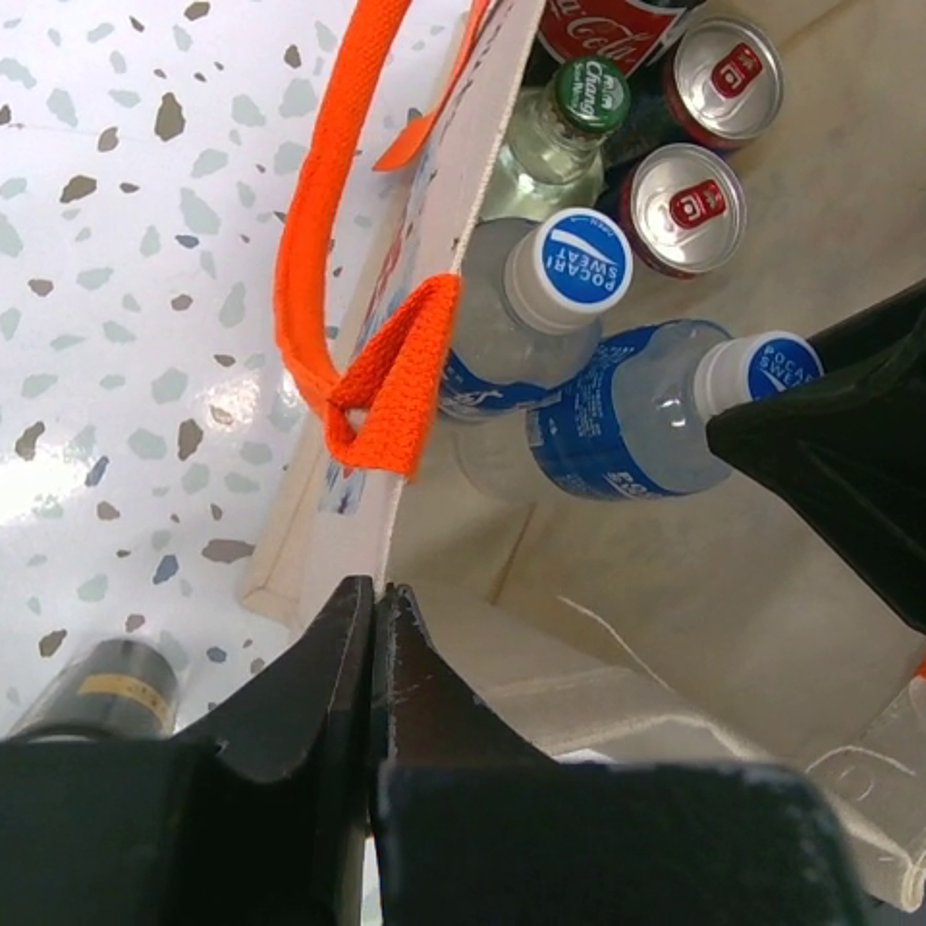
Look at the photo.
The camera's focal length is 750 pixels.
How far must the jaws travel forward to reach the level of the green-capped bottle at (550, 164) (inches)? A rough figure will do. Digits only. 7
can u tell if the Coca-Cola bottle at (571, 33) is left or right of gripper right
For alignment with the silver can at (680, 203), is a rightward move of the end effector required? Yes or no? yes
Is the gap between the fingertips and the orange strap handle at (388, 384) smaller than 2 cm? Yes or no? no
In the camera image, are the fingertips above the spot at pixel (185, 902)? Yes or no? yes
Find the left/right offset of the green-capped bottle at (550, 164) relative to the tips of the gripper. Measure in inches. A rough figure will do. right by 2
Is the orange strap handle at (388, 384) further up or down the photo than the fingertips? up
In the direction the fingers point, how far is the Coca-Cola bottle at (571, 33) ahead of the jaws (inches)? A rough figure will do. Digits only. 9
